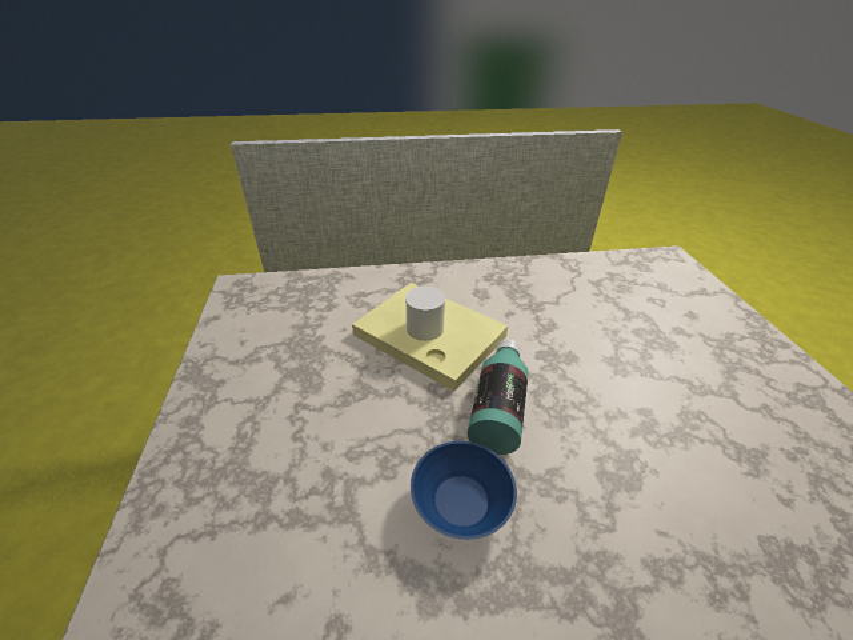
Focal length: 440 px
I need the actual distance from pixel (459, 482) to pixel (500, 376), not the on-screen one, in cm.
roughly 11.9 cm
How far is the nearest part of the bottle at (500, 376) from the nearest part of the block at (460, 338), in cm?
roughly 1.4 cm
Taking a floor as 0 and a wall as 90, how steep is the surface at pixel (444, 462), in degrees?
roughly 49 degrees
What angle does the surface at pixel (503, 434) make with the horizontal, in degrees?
roughly 90 degrees
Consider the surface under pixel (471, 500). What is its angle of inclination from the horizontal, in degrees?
roughly 0 degrees
